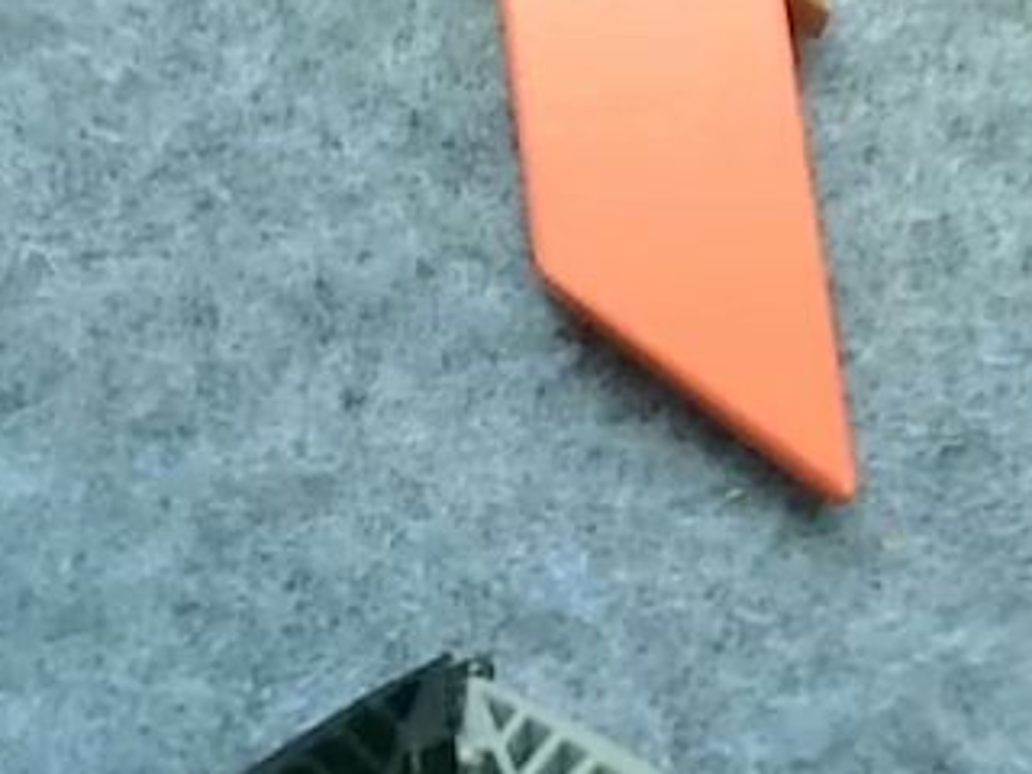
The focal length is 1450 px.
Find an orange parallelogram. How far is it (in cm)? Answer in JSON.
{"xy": [662, 140], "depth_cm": 12.8}
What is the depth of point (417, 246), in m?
0.137
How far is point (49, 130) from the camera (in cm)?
13.8
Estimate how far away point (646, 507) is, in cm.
13.5
